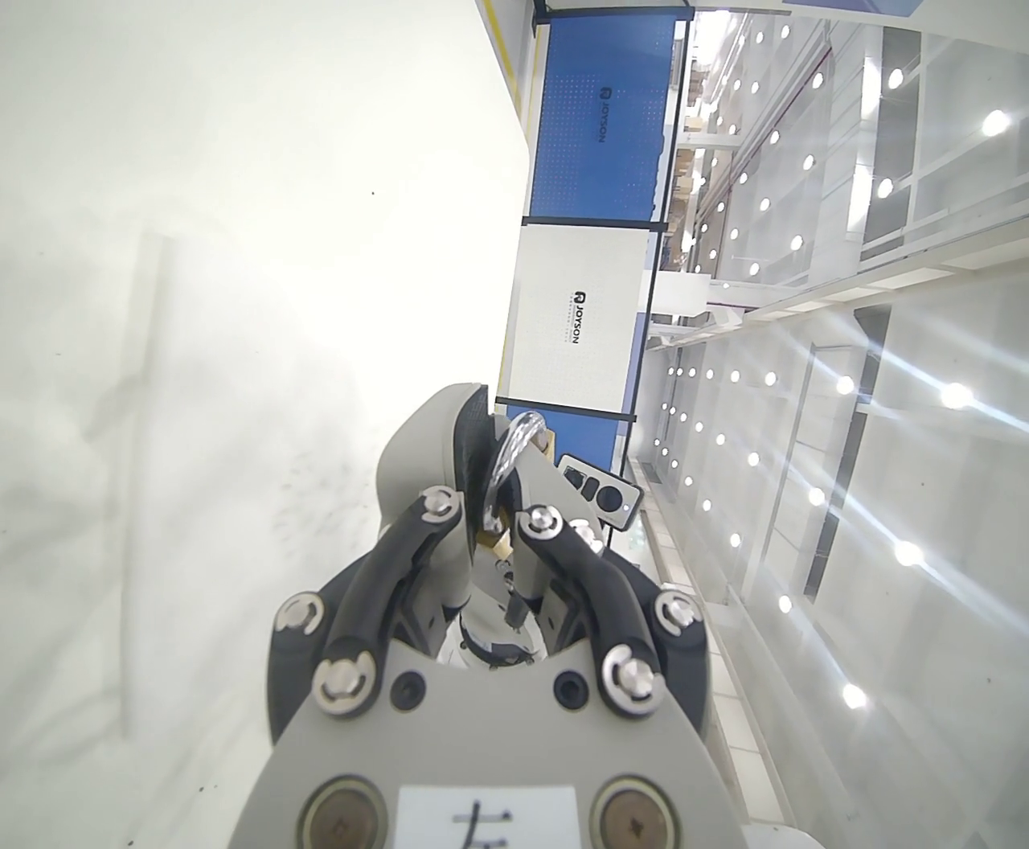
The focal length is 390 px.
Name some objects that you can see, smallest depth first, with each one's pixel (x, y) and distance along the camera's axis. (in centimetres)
blue partition panel: [600, 142], 254.9 cm
white partition panel: [577, 287], 281.6 cm
blue partition panel: [590, 438], 302.0 cm

